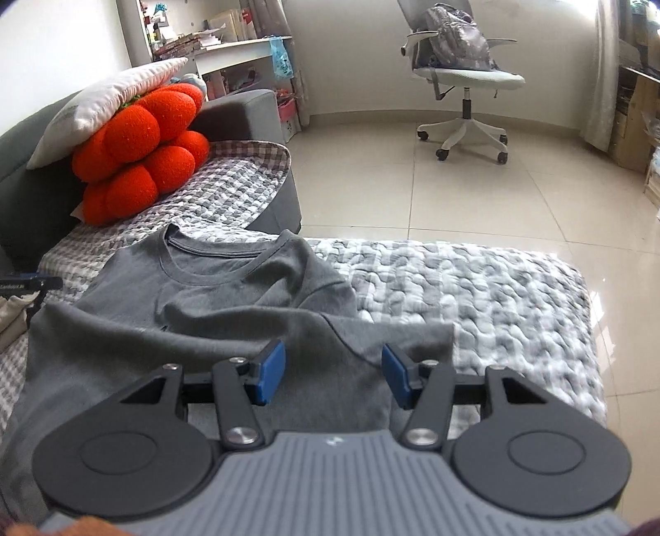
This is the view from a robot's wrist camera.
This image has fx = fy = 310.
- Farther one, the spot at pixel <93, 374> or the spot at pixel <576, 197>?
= spot at pixel <576, 197>
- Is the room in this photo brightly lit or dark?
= Brightly lit
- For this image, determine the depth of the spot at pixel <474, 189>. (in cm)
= 117.2
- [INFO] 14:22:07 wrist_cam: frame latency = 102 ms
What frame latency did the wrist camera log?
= 102 ms
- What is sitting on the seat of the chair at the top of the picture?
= A grey backpack
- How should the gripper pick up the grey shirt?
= Pinch a loose fold of the fabric and lift it slowly so it doesn't snag on the cover beneath.
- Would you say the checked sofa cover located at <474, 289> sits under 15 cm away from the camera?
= No.
